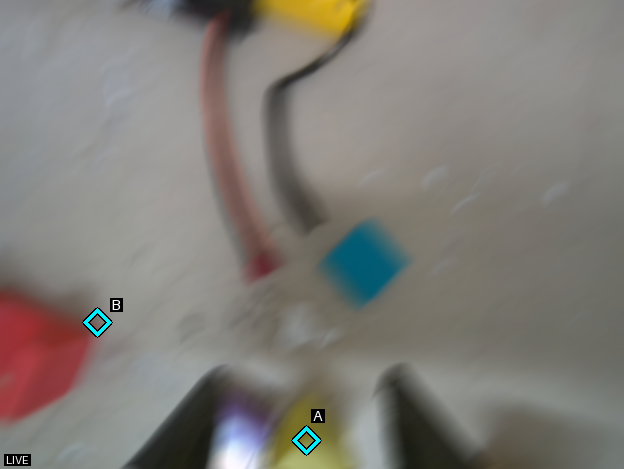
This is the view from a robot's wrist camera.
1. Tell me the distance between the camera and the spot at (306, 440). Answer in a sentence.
As far as I can tell, the spot at (306, 440) is 0.11 metres from the camera.
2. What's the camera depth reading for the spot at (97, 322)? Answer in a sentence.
Seen from the camera, the spot at (97, 322) lies at a depth of 0.14 metres.
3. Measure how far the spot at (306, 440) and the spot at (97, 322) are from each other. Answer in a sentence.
distance from the spot at (306, 440) to the spot at (97, 322) is roughly 0.12 metres
